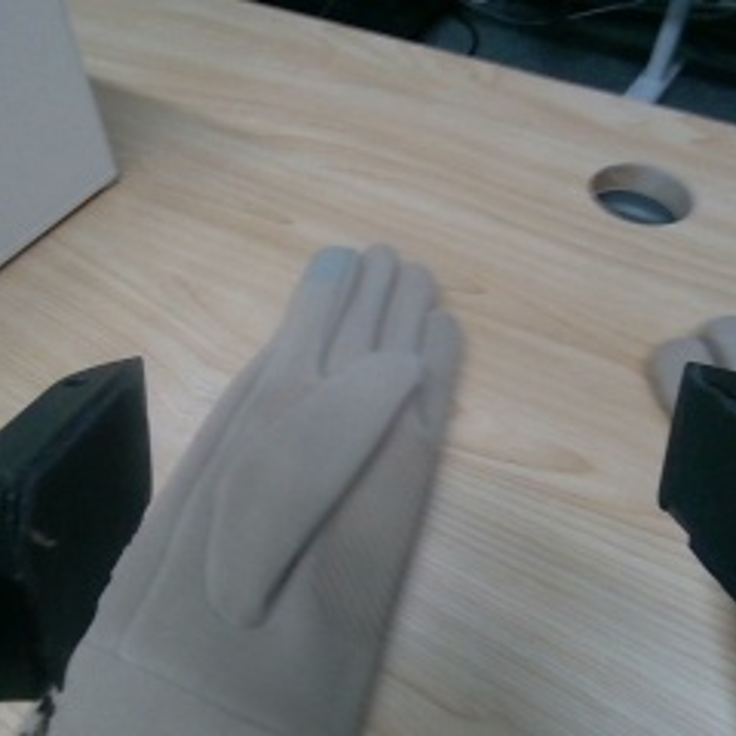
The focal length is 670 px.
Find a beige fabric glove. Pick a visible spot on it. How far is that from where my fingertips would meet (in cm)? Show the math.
Where the fingertips would meet: at (392, 406), depth ≈ 11.2 cm
Beige fabric glove: at (234, 639), depth ≈ 20.0 cm
Forward = object depth - fingertip depth = 20.0 - 11.2 = 8.8 cm
Right of the fingertips ≈ -4.0 cm
Down from the fingertips ≈ 7.5 cm
Total distance = sqrt(forward^2 + right^2 + down^2) = sqrt(8.8^2 + (-4.0)^2 + 7.5^2) = 12.2 cm
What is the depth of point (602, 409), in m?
0.251
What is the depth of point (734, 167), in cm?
34.5
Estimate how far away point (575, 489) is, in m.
0.231
